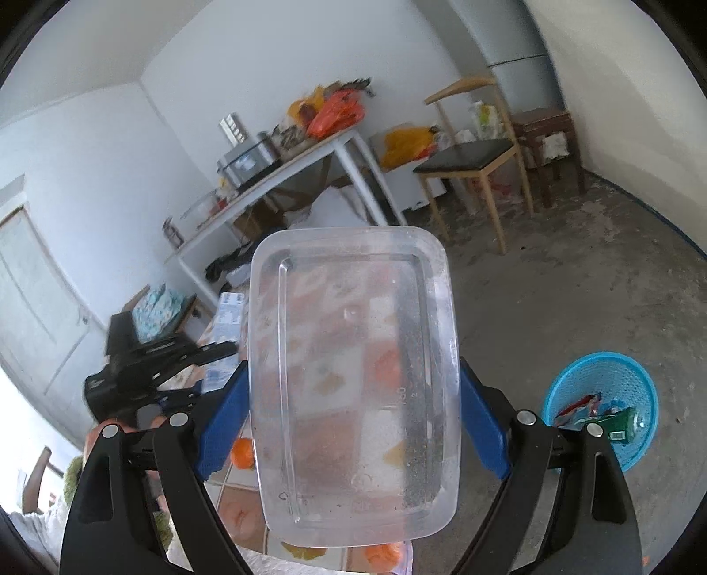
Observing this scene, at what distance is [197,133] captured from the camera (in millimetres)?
2018

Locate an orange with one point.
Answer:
(242, 454)

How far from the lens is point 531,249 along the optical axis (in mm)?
942

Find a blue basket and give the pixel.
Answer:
[610, 356]

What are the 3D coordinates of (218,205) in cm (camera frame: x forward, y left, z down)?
(138.6, 77.1, -50.2)

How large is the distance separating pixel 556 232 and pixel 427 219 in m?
0.82

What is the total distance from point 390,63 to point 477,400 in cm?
233.0

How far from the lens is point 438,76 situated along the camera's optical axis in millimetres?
1546

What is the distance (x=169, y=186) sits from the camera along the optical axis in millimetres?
1936

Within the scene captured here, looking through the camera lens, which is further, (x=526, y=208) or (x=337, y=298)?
(x=526, y=208)

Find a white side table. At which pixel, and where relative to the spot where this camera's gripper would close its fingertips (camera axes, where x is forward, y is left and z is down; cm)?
[309, 159], offset (80.4, 15.6, -53.5)

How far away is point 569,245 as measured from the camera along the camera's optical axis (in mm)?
823

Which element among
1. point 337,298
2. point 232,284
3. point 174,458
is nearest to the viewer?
point 174,458

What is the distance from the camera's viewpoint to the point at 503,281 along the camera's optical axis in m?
0.91

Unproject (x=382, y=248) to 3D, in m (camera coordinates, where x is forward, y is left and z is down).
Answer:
(0.120, -0.014, -0.019)

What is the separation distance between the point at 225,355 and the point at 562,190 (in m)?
1.63

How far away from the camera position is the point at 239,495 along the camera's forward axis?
0.24 m

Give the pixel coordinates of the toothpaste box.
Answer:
(228, 319)

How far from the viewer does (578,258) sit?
75.7 cm

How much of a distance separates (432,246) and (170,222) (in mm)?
1590

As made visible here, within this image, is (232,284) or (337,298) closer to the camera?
(337,298)

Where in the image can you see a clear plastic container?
(354, 385)

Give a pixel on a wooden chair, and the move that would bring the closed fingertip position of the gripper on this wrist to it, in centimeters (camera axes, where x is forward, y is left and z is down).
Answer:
(469, 155), offset (82.6, -49.1, -60.6)
